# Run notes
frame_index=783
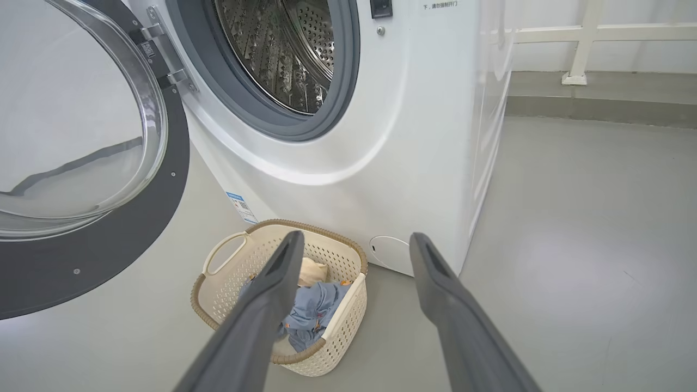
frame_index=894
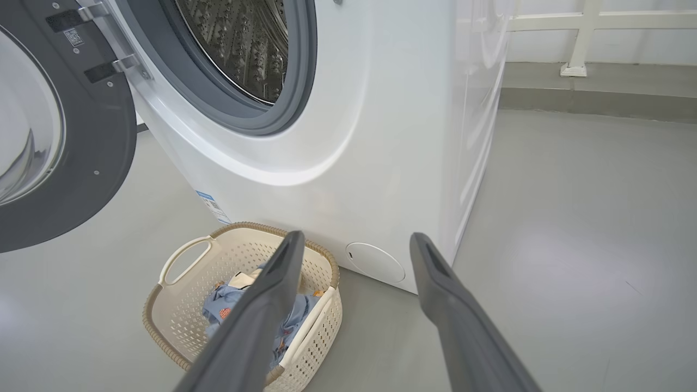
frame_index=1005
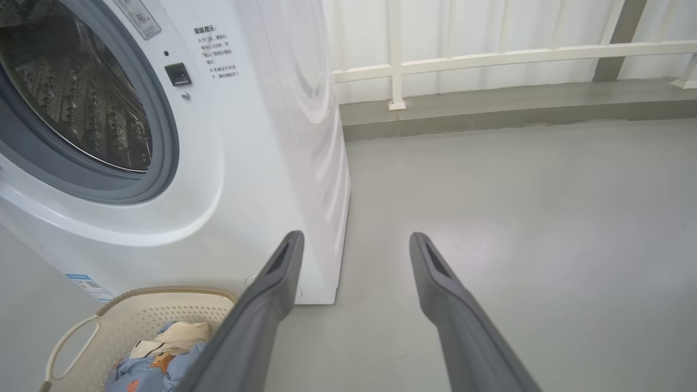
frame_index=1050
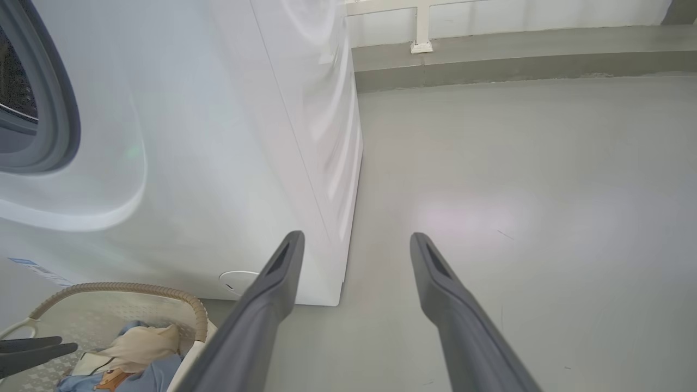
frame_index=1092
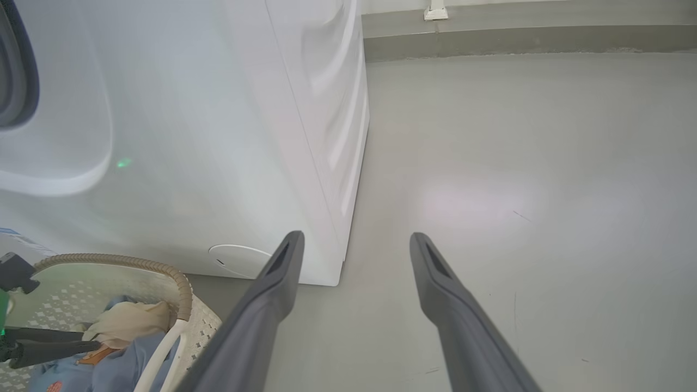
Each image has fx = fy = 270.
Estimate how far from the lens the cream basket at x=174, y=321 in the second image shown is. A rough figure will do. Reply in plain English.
In camera coordinates, the cream basket at x=174, y=321 in the second image shown has a depth of 16 in.
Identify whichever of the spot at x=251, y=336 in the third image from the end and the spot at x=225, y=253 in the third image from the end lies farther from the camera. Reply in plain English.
Of the spot at x=251, y=336 in the third image from the end and the spot at x=225, y=253 in the third image from the end, the one sitting further away is the spot at x=225, y=253 in the third image from the end.
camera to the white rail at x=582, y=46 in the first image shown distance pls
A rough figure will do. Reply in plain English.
Along the camera's viewing axis, the white rail at x=582, y=46 in the first image shown is 32 in out.
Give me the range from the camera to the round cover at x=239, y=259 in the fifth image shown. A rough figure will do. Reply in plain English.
As far as I can tell, the round cover at x=239, y=259 in the fifth image shown is 13 in from the camera.
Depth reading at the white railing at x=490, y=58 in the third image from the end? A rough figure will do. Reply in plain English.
The white railing at x=490, y=58 in the third image from the end lies at roughly 39 in from the camera.
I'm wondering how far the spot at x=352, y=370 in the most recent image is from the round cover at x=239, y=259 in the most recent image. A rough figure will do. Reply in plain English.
Between the round cover at x=239, y=259 in the most recent image and the spot at x=352, y=370 in the most recent image, the distance is 7 in.
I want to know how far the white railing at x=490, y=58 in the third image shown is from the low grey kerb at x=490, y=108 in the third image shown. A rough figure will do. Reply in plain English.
Going straight from the white railing at x=490, y=58 in the third image shown to the low grey kerb at x=490, y=108 in the third image shown covers 7 in.
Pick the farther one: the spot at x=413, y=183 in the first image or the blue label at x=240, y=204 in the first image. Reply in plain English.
From the camera's viewpoint, the farther of the spot at x=413, y=183 in the first image and the blue label at x=240, y=204 in the first image is the blue label at x=240, y=204 in the first image.
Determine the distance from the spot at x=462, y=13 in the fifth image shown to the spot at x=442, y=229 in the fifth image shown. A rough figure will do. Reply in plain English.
The spot at x=442, y=229 in the fifth image shown lies at a distance from the spot at x=462, y=13 in the fifth image shown of about 31 in.
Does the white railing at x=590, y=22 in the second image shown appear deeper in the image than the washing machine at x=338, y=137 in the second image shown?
Yep
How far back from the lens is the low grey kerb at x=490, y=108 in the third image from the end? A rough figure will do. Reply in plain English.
The picture puts the low grey kerb at x=490, y=108 in the third image from the end at a depth of 40 in.
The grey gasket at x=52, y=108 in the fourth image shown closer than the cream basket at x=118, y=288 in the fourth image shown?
Yep
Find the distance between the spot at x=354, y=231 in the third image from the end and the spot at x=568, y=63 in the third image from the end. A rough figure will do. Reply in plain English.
Between the spot at x=354, y=231 in the third image from the end and the spot at x=568, y=63 in the third image from the end, the distance is 45 in.
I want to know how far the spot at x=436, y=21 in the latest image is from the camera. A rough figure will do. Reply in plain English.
The distance between the lens and the spot at x=436, y=21 in the latest image is 32 in.
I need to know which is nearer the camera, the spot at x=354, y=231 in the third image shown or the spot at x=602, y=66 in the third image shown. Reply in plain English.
Out of the spot at x=354, y=231 in the third image shown and the spot at x=602, y=66 in the third image shown, closest to the camera is the spot at x=354, y=231 in the third image shown.
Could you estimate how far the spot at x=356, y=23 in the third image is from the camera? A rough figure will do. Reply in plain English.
The depth of the spot at x=356, y=23 in the third image is 40 in.
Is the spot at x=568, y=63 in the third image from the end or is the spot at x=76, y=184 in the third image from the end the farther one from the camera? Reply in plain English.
Given the spot at x=568, y=63 in the third image from the end and the spot at x=76, y=184 in the third image from the end, the farther one from the lens is the spot at x=568, y=63 in the third image from the end.
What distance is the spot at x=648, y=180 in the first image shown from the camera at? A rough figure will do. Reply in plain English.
The picture puts the spot at x=648, y=180 in the first image shown at a depth of 23 in.
